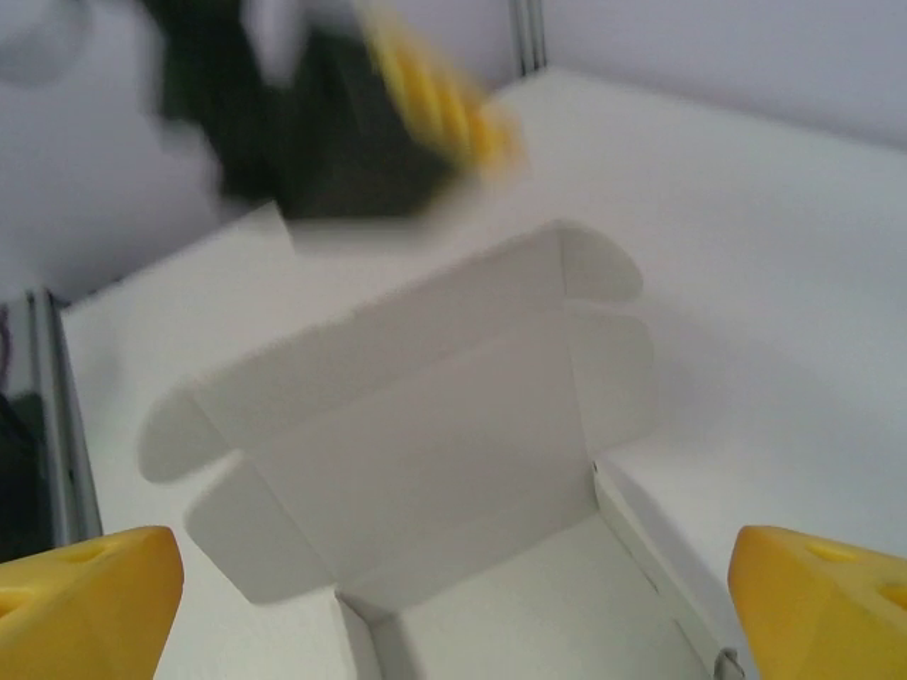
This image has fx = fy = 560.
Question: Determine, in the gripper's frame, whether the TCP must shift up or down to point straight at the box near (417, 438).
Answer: down

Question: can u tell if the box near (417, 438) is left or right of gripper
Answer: left

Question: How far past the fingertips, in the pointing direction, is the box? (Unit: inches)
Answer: 4.9

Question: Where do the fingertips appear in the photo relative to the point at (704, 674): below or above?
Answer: above

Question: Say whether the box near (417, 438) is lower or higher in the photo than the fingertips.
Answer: higher

